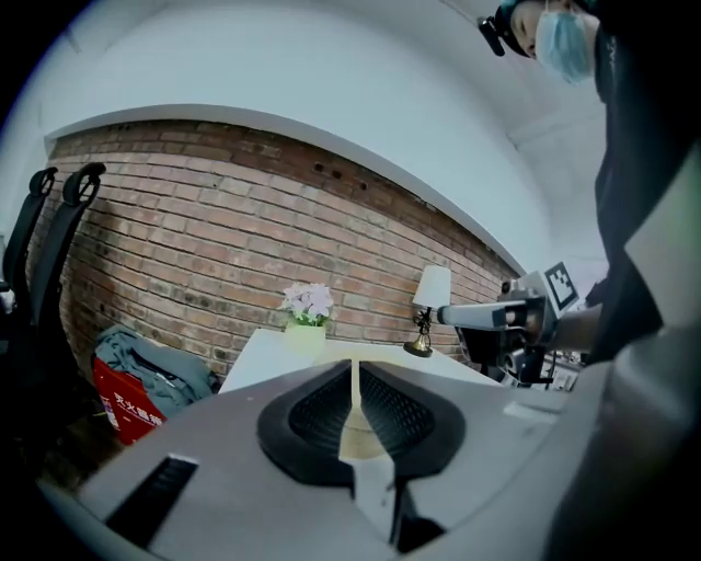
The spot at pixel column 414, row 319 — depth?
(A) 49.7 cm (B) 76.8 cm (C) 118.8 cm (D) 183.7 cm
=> (B)
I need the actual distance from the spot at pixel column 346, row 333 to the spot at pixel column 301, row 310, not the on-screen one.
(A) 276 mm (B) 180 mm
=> (A)
